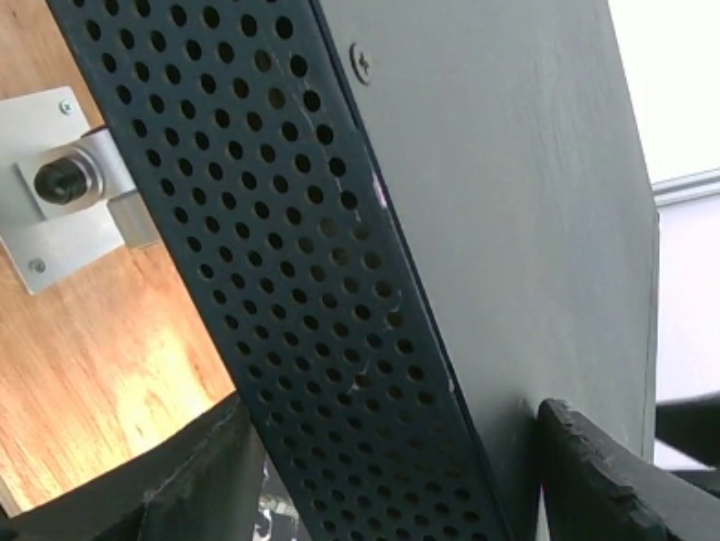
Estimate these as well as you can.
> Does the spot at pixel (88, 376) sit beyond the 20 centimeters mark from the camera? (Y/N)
Y
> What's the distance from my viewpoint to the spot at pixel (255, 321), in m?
Approximately 0.120 meters
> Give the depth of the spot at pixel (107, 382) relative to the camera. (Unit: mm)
Approximately 437 millimeters
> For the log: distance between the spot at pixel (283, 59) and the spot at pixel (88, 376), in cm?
Approximately 36.9 centimeters
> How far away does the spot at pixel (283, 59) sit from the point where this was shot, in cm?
Approximately 10.0 centimeters
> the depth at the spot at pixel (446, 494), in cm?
Approximately 12.1 centimeters
